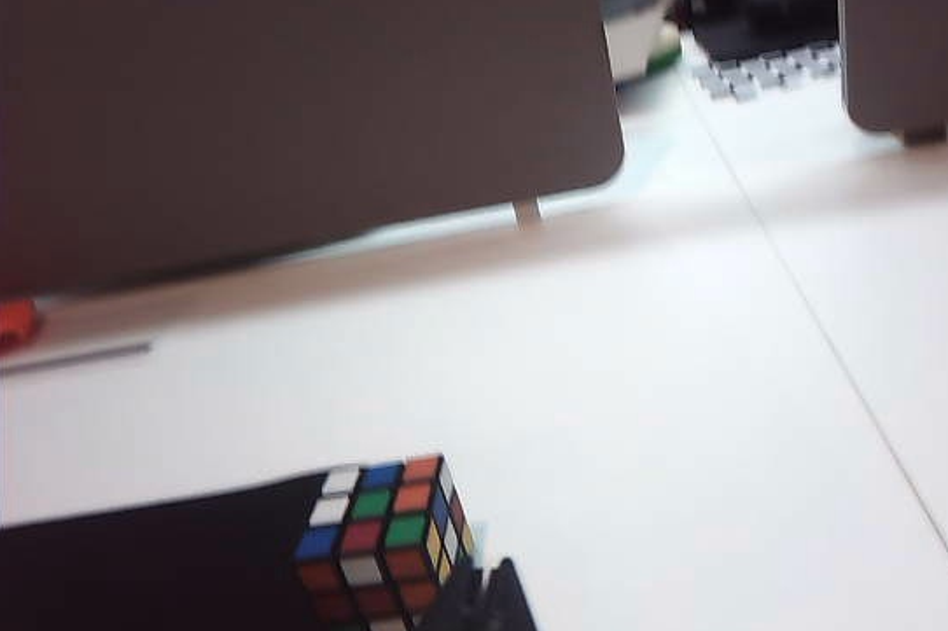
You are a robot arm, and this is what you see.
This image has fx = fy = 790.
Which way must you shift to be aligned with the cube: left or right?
Left
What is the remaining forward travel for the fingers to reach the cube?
161 millimeters
